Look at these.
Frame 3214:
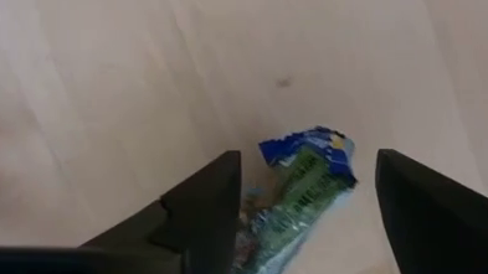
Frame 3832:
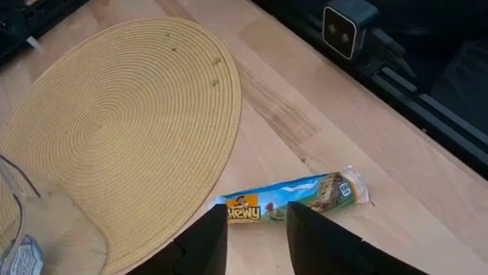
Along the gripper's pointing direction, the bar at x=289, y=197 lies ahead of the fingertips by 5.3 inches.
